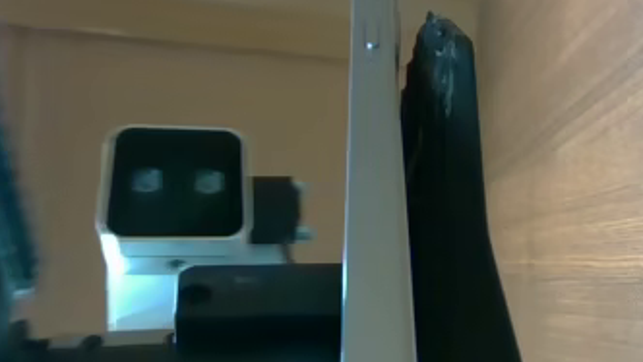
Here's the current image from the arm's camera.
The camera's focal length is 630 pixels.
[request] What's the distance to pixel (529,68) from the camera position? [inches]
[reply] 24.2 inches
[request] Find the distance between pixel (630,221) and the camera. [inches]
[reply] 15.0 inches
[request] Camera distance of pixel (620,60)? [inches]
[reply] 16.4 inches
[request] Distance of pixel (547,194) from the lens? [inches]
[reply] 21.0 inches
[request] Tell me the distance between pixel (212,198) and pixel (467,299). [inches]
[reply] 4.3 inches
